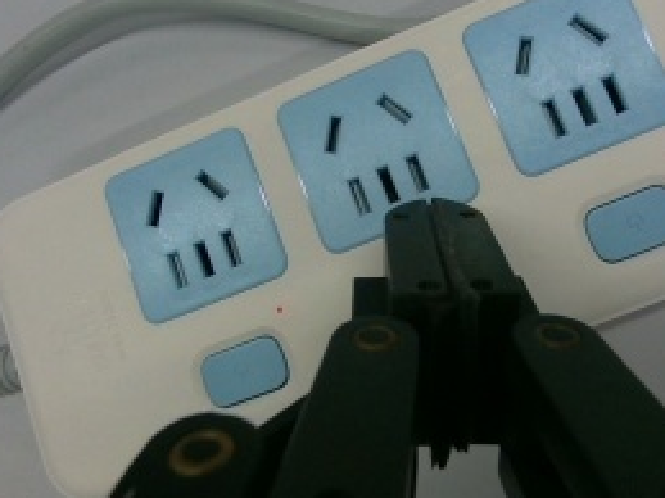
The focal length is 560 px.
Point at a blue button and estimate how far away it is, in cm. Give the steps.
Pixel: (632, 224)
Edge pixels: (624, 196), (645, 251)
Size in the image = sqrt((645 - 624)^2 + (251 - 196)^2) = 59 px
Real size ≈ 1.1 cm
Distance from the camera = focal length * real size / size in the image = 560 * 1.1 / 59 = 10.4 cm
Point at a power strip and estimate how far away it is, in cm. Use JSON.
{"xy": [561, 109], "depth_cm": 11.2}
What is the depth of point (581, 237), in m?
0.109
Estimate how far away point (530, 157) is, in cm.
11.1
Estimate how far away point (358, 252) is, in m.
0.114
